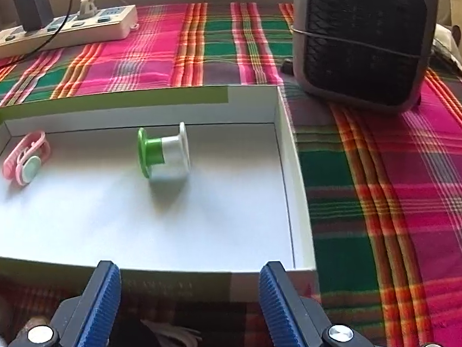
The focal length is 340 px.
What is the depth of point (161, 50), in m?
0.368
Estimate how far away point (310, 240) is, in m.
0.143
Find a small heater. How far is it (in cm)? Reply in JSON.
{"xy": [364, 33], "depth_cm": 20.6}
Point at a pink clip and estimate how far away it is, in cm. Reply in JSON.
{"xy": [27, 163], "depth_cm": 23.2}
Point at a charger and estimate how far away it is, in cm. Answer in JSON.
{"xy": [32, 7], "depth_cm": 40.1}
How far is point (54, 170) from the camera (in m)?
0.243
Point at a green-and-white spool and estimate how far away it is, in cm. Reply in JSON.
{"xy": [166, 158], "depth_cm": 21.0}
